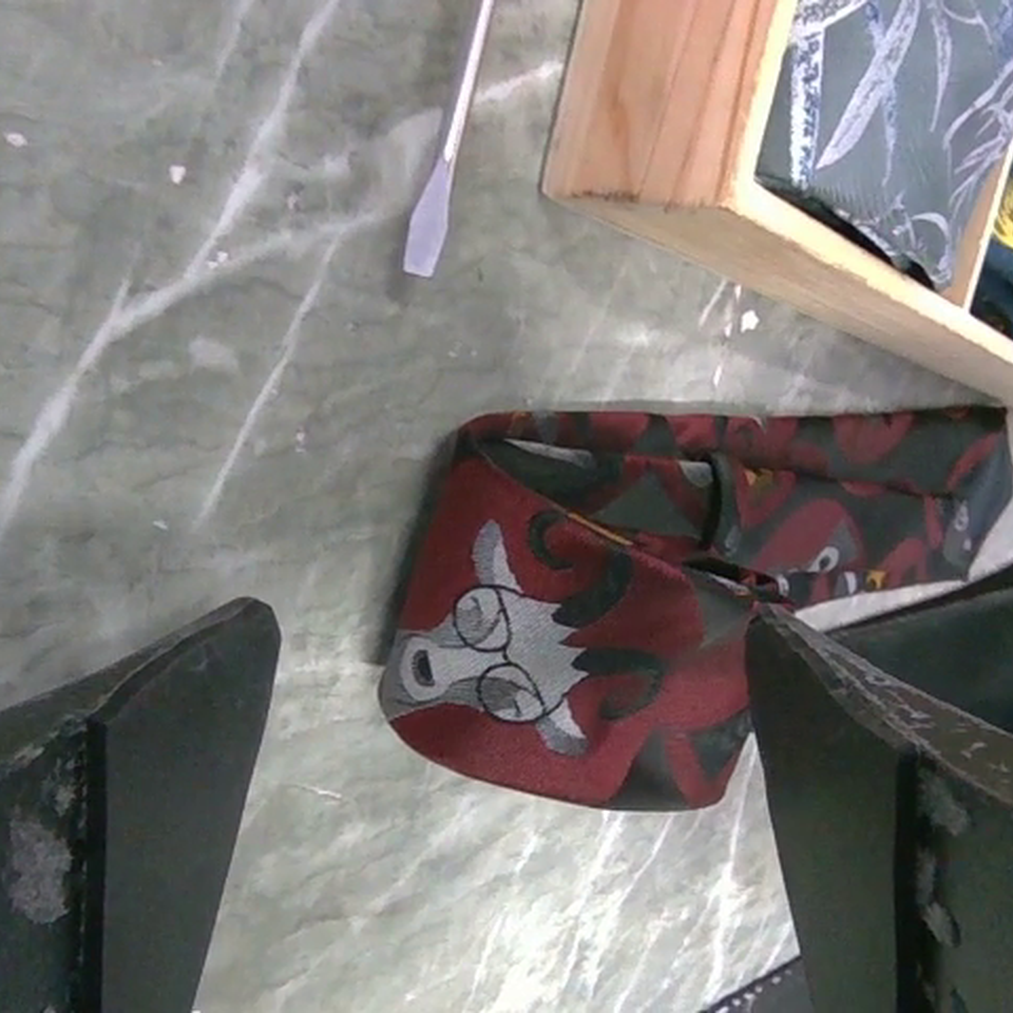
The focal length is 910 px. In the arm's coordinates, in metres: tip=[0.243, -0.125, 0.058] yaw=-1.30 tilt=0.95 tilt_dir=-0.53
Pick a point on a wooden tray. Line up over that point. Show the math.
Wooden tray: at (674, 64)
Where the gripper would land: (339, 546)
Gap right in the picture ~ 0.057 m
Gap up in the picture ~ 0.092 m
Picture right, in the arm's axes = (cos(yaw), sin(yaw)) = (cos(-1.30), sin(-1.30)) = (0.267, -0.964)
Picture up, in the arm's axes = (-sin(yaw), cos(yaw)) = (0.964, 0.267)
Move = gap right * picture right + gap up * picture up = 0.057 * (0.267, -0.964) + 0.092 * (0.964, 0.267) = (0.104, -0.030) m
New position = tip + move = (0.243, -0.125) + (0.104, -0.030) = (0.347, -0.155) m
Length of the move = sqrt(0.104**2 + (-0.030)**2) = 0.108 m
Lined up before moving (within 0.02 m)? 0.108 >= 0.02, so no
